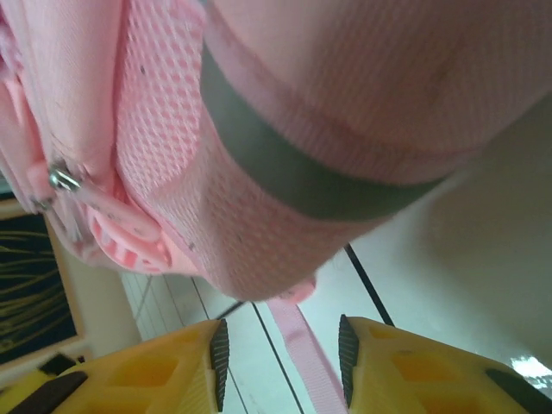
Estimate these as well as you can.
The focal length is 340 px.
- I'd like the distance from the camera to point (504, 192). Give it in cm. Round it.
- Approx. 8 centimetres
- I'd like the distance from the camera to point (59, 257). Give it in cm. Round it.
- Approx. 77 centimetres
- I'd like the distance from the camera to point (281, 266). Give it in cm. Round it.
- Approx. 7 centimetres
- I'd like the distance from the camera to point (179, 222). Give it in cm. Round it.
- Approx. 10 centimetres
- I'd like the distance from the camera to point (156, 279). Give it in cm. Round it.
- Approx. 43 centimetres
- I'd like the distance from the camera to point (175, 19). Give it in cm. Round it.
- Approx. 7 centimetres
